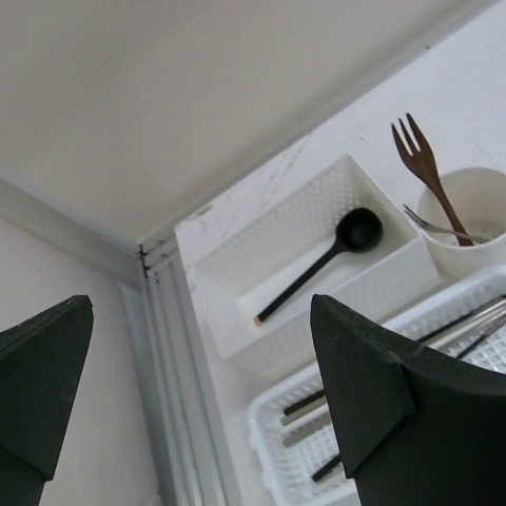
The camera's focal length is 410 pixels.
Question: Which of the thin grey fork seen at (423, 224) and the cup sits nearer to my fingertips?
Answer: The thin grey fork.

